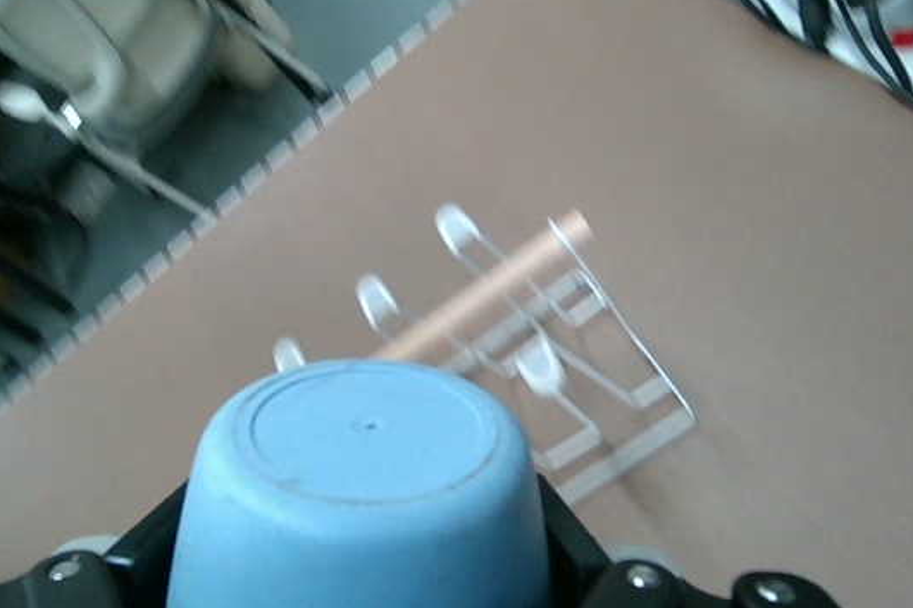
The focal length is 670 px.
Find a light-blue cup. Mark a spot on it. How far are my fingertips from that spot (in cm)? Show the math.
Where the fingertips would meet: pixel (373, 514), depth ≈ 16.4 cm
Light-blue cup: pixel (362, 521), depth ≈ 9.1 cm
Ahead = object depth − fingertip depth = 9.1 − 16.4 = -7.3 cm
Right of the fingertips ≈ 0.3 cm
Down from the fingertips ≈ -2.7 cm
Distance = √(ahead² + right² + down²) = √((-7.3)² + 0.3² + (-2.7)²) = 7.8 cm
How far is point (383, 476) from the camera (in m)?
0.101
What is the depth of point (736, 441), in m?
0.414
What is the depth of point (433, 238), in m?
0.600
